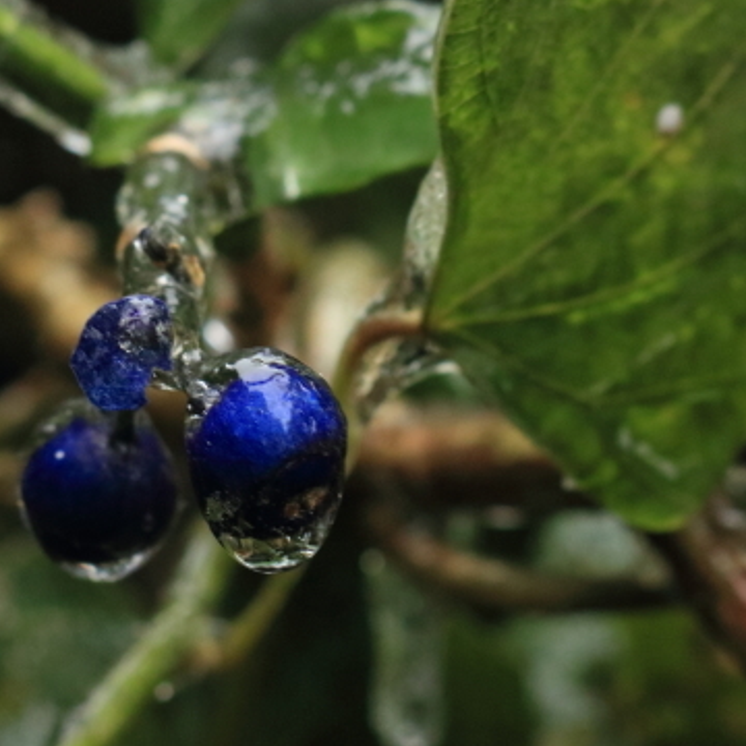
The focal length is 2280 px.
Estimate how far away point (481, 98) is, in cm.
11.1
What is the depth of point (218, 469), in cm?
10.4
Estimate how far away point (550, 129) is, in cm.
11.5
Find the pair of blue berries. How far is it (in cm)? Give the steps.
Pixel: (224, 450)
Edges: (30, 458), (342, 450)
Size in the image = sqrt((342 - 30)^2 + (458 - 450)^2) = 312 px
Physical size ≈ 1.5 cm
Depth = focal length * physical size / size in the image = 2280 * 1.5 / 312 = 11.0 cm
